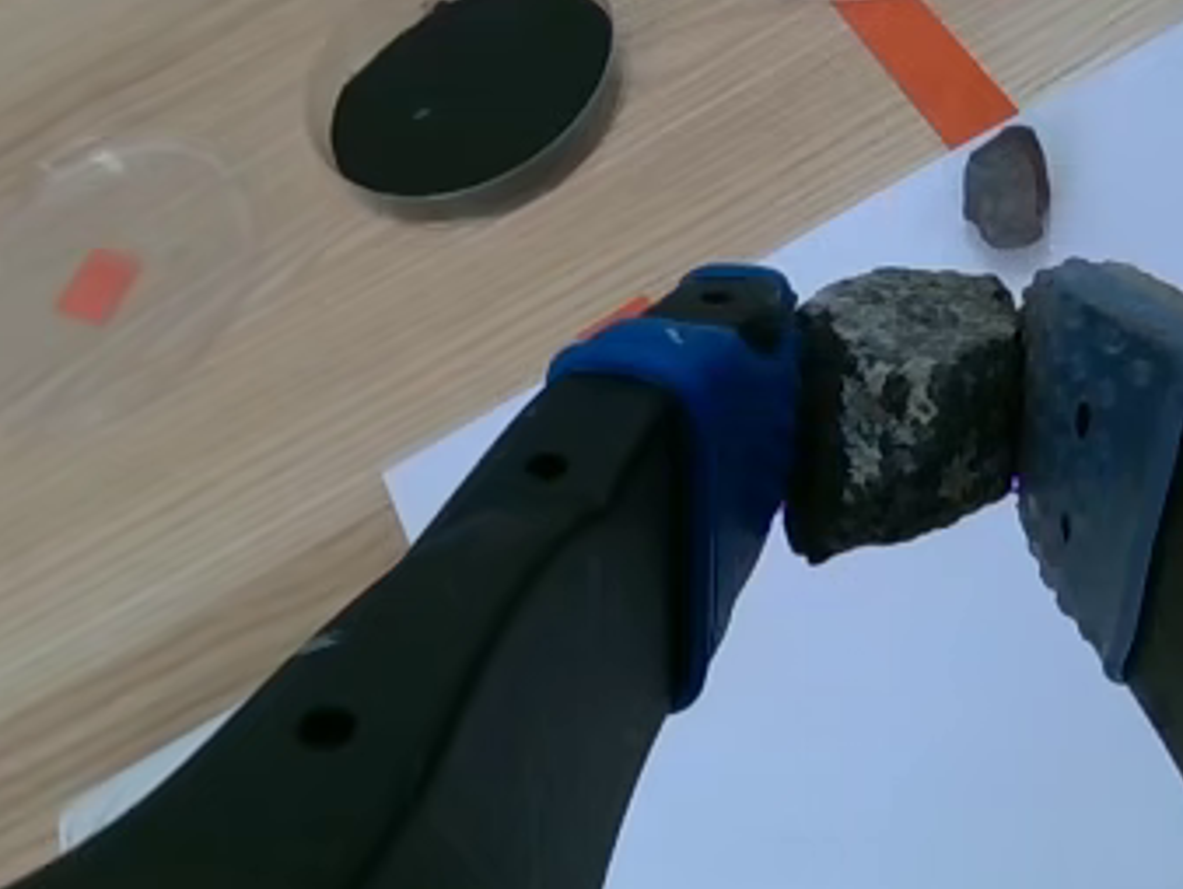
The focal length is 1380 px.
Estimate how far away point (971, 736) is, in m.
0.266
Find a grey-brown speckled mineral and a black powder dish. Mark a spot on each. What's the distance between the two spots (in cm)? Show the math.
Grey-brown speckled mineral: pixel (908, 418), depth ≈ 13.8 cm
Black powder dish: pixel (488, 96), depth ≈ 37.4 cm
Offset across the image ≈ 11.8 cm
Depth offset = 37.4 − 13.8 = 23.6 cm
Distance = √(offset across the image² + depth offset²) = √(11.8² + 23.6²) = 26.4 cm
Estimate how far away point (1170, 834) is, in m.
0.250
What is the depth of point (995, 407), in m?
0.146
